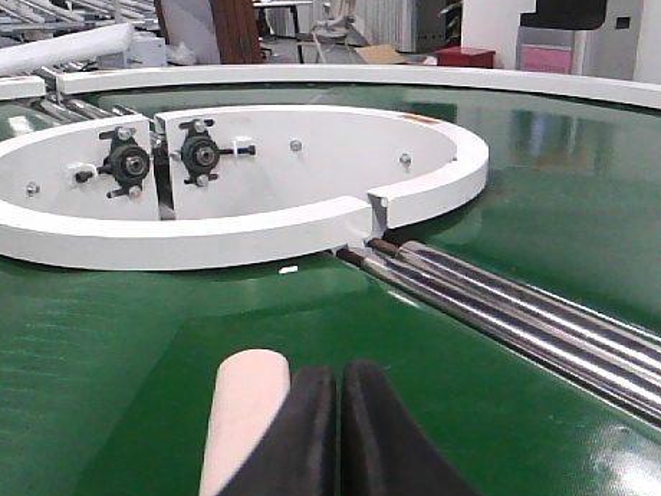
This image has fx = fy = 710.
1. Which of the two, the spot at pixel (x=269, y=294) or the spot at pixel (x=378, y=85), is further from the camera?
The spot at pixel (x=378, y=85).
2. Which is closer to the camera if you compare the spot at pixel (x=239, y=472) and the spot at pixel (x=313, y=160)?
The spot at pixel (x=239, y=472).
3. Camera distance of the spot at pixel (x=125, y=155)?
103.9 cm.
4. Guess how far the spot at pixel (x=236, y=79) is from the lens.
166.4 cm.
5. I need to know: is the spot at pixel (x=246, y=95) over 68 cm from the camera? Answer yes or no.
Yes.
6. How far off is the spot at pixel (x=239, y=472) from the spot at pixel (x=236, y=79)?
164.8 cm.
